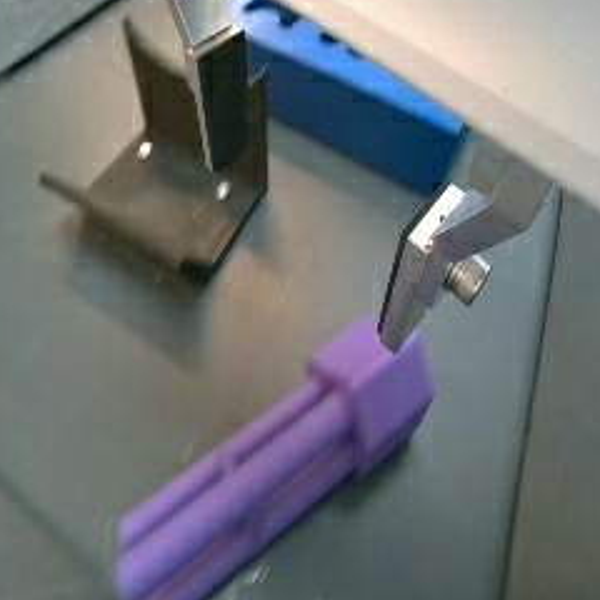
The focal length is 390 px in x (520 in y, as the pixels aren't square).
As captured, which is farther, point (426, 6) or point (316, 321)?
point (316, 321)

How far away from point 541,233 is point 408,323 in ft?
0.771

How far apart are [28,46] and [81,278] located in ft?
0.819

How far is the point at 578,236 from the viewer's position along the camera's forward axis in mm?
278

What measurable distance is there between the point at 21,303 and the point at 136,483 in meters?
0.132

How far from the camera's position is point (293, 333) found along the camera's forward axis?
0.251 m

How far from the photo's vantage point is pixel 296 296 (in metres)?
0.264

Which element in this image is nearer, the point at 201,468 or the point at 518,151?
the point at 518,151

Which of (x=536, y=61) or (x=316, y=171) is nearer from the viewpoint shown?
(x=536, y=61)

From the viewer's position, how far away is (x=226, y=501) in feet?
0.526

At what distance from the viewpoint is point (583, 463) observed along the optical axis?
190mm

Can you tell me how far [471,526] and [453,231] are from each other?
150 millimetres

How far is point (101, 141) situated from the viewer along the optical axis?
33.2 cm

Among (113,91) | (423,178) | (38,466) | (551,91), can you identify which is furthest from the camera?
(113,91)

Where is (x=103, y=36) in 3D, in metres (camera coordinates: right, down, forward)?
(-0.214, -0.216, 0.414)

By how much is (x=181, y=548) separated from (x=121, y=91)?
335mm

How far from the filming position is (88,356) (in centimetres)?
23.6

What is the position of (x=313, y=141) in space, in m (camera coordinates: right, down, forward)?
(0.012, -0.104, 0.342)

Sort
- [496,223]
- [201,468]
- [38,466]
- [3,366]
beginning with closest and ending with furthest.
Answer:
1. [496,223]
2. [201,468]
3. [38,466]
4. [3,366]

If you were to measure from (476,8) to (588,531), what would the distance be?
18.3 centimetres

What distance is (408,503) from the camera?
0.205 metres

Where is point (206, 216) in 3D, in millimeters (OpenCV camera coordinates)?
(-69, -46, 285)

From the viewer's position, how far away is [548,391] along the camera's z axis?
0.225 m
